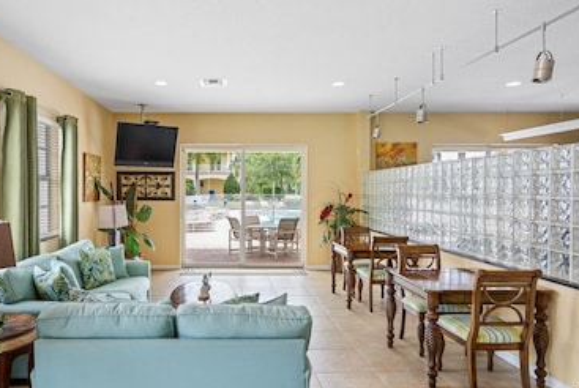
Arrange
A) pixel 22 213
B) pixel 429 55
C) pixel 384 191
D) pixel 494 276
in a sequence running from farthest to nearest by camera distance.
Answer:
pixel 384 191 → pixel 429 55 → pixel 22 213 → pixel 494 276

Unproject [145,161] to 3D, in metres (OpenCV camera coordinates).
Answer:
(-2.27, -0.51, 6.81)

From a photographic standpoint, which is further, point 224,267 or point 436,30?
point 224,267

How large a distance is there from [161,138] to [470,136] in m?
5.27

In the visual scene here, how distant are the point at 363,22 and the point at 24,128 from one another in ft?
10.5

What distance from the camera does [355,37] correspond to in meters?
4.05

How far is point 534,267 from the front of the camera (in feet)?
12.4

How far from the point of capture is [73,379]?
6.56ft

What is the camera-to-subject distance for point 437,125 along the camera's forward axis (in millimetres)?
8223

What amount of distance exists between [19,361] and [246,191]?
5223mm

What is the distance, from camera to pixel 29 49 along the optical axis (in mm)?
4075

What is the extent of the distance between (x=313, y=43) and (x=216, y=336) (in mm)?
2925

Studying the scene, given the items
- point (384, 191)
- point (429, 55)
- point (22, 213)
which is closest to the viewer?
point (22, 213)

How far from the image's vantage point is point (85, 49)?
13.4ft

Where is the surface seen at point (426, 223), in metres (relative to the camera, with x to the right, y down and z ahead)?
(1.59, 0.35, 5.67)

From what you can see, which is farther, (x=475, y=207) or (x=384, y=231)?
(x=384, y=231)

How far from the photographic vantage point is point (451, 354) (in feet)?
14.0

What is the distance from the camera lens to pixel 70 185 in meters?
5.31

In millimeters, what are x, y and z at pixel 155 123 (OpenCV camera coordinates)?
(-2115, -1091, 6806)

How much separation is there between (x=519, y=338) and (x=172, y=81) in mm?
4301

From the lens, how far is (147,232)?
759 cm

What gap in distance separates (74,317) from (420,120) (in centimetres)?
442
